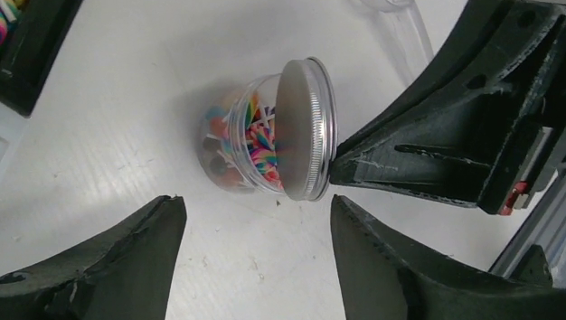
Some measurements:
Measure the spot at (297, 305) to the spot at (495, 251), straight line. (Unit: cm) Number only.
32.2
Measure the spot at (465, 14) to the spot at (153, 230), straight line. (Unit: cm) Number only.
19.3
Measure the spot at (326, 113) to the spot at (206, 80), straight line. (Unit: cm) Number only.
13.4
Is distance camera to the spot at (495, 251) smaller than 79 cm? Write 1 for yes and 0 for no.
1
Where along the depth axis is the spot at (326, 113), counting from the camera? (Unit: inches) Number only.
7.7
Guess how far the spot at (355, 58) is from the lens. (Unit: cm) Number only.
39.7
